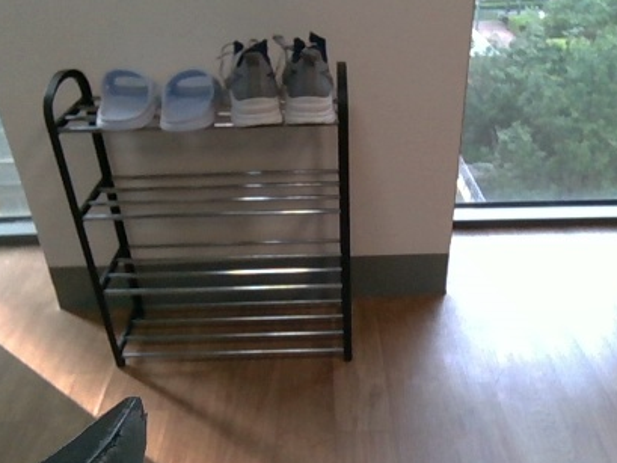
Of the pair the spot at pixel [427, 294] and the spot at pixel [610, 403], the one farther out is the spot at pixel [427, 294].
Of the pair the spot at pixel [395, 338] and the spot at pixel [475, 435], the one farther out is the spot at pixel [395, 338].
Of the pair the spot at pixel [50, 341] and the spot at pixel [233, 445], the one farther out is the spot at pixel [50, 341].
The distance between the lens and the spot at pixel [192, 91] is 116.4 centimeters.
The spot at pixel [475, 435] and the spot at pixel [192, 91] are 82.2 centimeters apart.
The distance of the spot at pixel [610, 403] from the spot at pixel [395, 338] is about 44.8 centimeters.
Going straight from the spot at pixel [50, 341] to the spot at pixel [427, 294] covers 86.6 centimeters.
